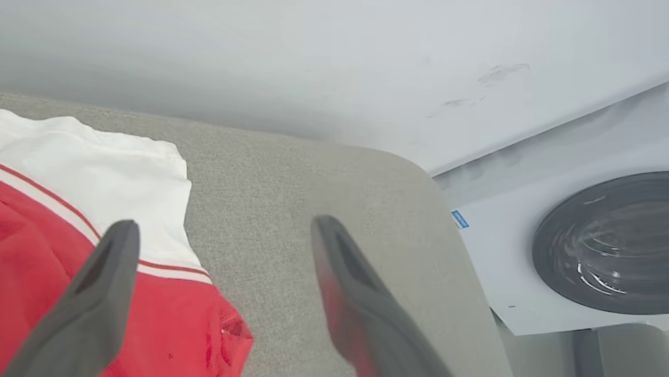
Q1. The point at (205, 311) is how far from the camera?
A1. 25.5 centimetres or so.

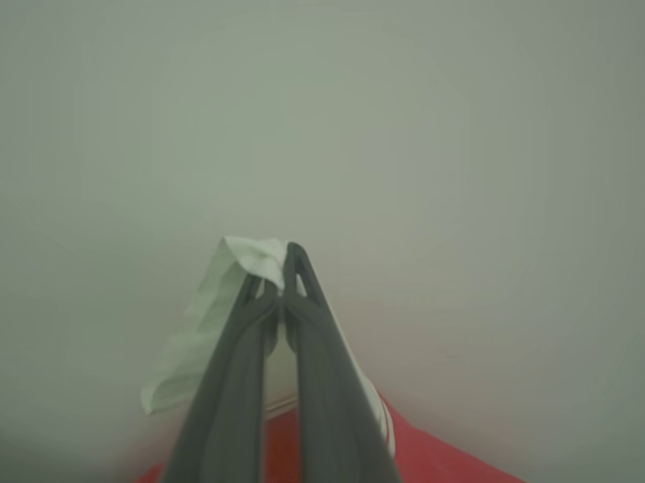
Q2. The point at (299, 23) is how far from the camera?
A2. 19.3 centimetres or so.

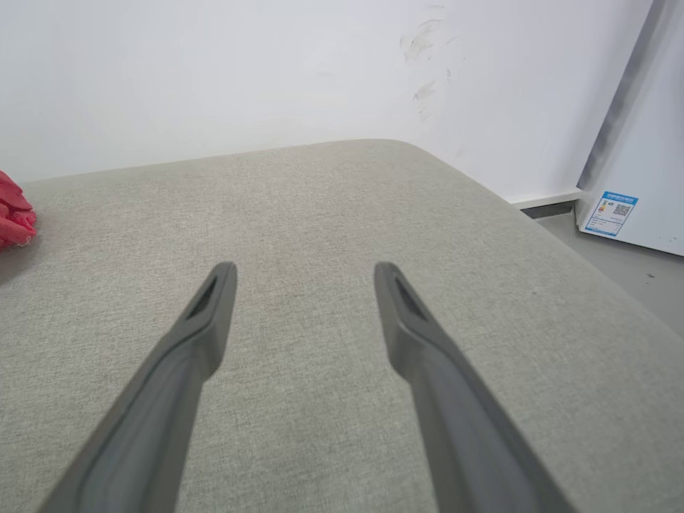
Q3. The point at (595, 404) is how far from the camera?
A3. 22.0 centimetres or so.

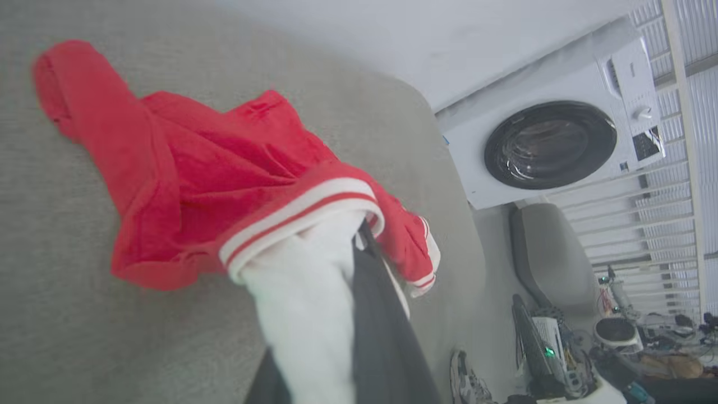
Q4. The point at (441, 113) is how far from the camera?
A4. 120.2 centimetres or so.

